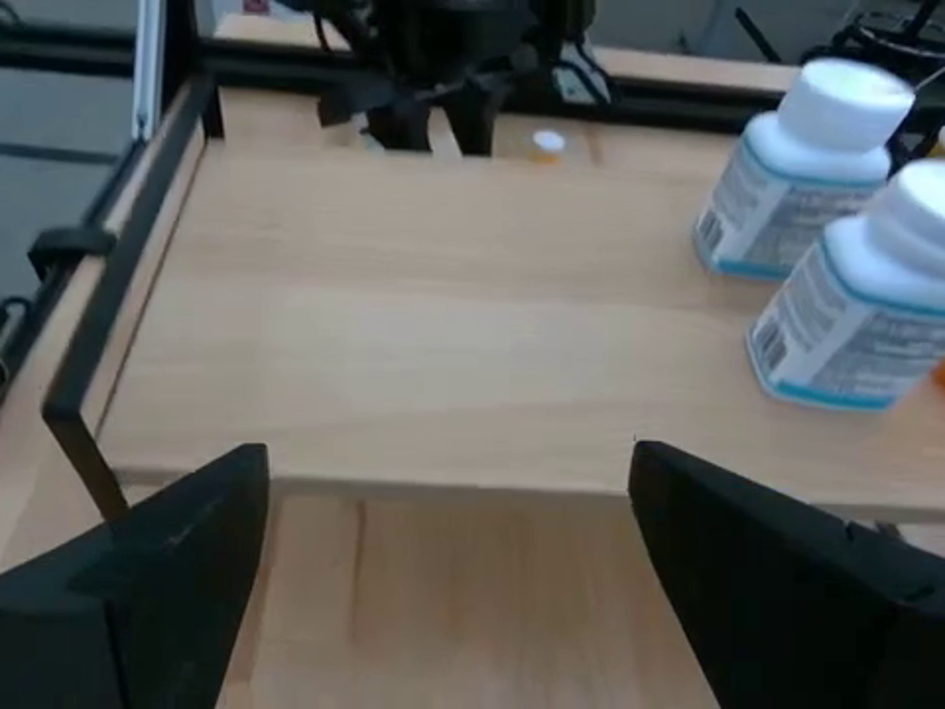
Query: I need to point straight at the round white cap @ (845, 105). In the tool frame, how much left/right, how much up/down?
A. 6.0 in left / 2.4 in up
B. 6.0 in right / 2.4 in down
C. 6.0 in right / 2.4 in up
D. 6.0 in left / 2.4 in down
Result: C
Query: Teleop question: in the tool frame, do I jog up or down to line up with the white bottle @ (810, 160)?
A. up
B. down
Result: A
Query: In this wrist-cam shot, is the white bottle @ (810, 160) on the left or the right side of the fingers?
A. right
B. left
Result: A
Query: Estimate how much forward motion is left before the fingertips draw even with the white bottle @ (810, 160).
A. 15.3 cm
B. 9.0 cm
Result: A
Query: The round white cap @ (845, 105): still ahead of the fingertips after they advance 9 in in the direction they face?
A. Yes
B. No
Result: B
